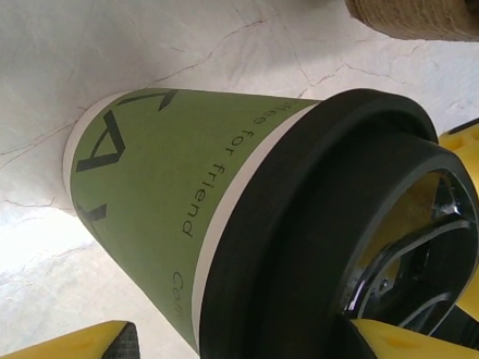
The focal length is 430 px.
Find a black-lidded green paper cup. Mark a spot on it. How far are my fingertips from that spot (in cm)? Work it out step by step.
Where the fingertips would meet: pixel (237, 342), depth ≈ 9.3 cm
Black-lidded green paper cup: pixel (201, 189), depth ≈ 9.0 cm
Ahead = object depth − fingertip depth = 9.0 − 9.3 = -0.3 cm
Right of the fingertips ≈ -0.7 cm
Down from the fingertips ≈ -3.3 cm
Straight-line distance = √(ahead² + right² + down²) = √((-0.3)² + (-0.7)² + (-3.3)²) = 3.4 cm
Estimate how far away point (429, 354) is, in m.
0.072
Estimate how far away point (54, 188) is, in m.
0.162
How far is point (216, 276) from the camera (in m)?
0.079
